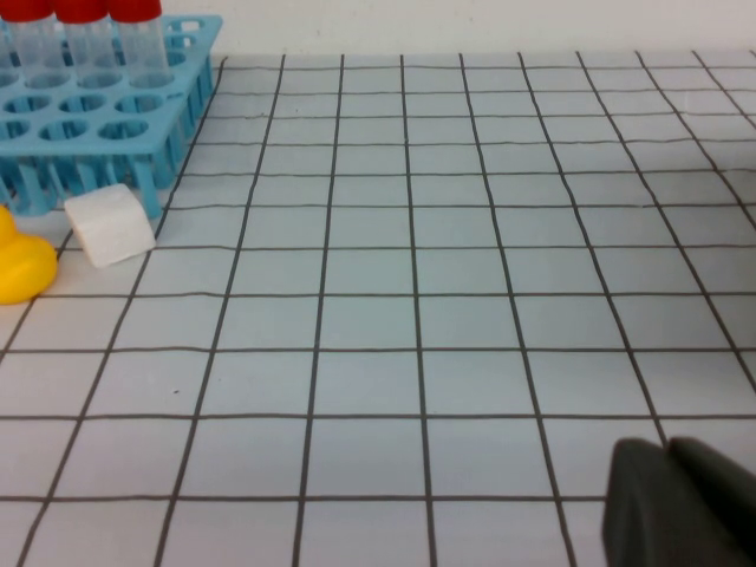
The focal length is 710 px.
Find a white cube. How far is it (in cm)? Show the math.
Pixel: (111, 227)
Opposite edges: (98, 190), (123, 259)
Size in pixels = √((123 - 98)² + (259 - 190)²) = 73 px
Physical size ≈ 3.7 cm
Distance = focal length × physical size / size in pixels = 710 × 3.7 / 73 = 36.0 cm
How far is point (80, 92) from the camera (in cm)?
39.6
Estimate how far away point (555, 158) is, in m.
0.455
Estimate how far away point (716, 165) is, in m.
0.450
